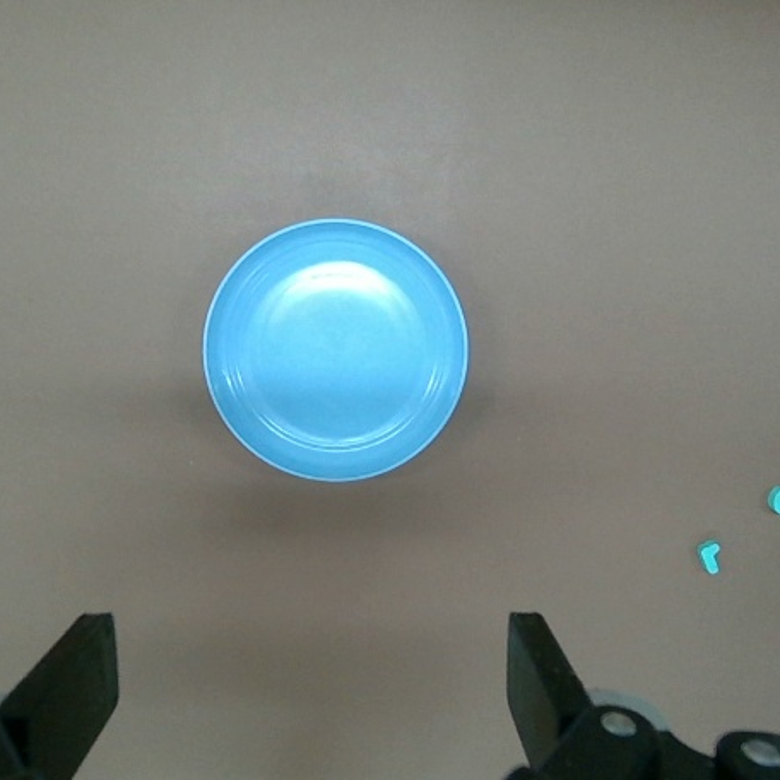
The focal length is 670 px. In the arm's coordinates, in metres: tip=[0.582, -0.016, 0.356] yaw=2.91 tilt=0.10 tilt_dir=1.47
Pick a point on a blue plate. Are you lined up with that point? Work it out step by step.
Blue plate: pixel (337, 339)
Where the gripper would land: (336, 371)
Offset right in the picture: about 0.003 m
Offset up in the picture: about 0.024 m
Picture right, in the arm's axes = (cos(yaw), sin(yaw)) = (cos(2.91), sin(2.91)) = (-0.973, 0.230)
Picture up, in the arm's axes = (-sin(yaw), cos(yaw)) = (-0.230, -0.973)
Move = offset right * picture right + offset up * picture up = 0.003 * (-0.973, 0.230) + 0.024 * (-0.230, -0.973) = (-0.008, -0.023) m
Goal = tip + move = (0.582, -0.016) + (-0.008, -0.023) = (0.574, -0.039) m
Length of the move = sqrt((-0.008)^2 + (-0.023)^2) = 0.024 m
Lined up (within 0.02 m)? 0.024 >= 0.02, so no
